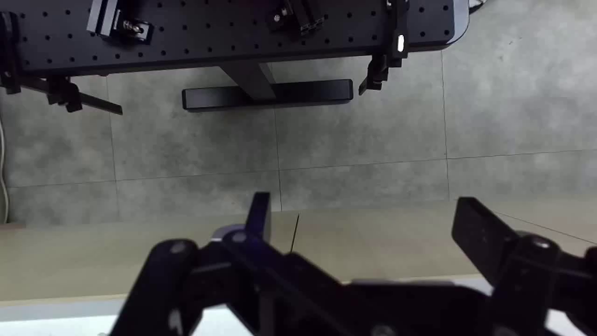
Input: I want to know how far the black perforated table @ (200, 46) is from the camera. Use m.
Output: 0.46 m
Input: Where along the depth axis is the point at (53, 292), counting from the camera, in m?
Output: 0.49 m
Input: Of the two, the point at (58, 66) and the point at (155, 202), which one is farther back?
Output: The point at (155, 202)
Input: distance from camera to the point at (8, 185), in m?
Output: 1.27 m
